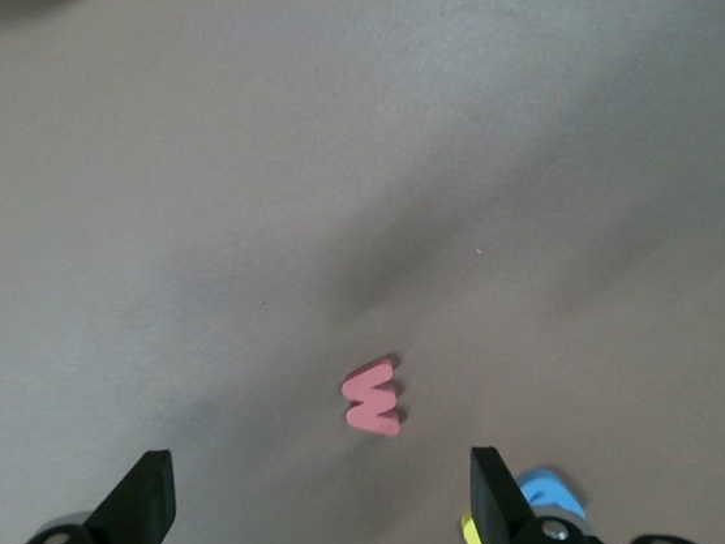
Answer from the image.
[INFO] camera depth of the spot at (680,168): 21.6 centimetres.
[INFO] the spot at (639,249) camera range: 22.3 centimetres.
[INFO] the spot at (124,317) camera range: 24.0 centimetres.
[INFO] depth to the spot at (430,411): 24.4 centimetres.
[INFO] distance from the spot at (124,317) to the spot at (536,342): 19.5 centimetres.
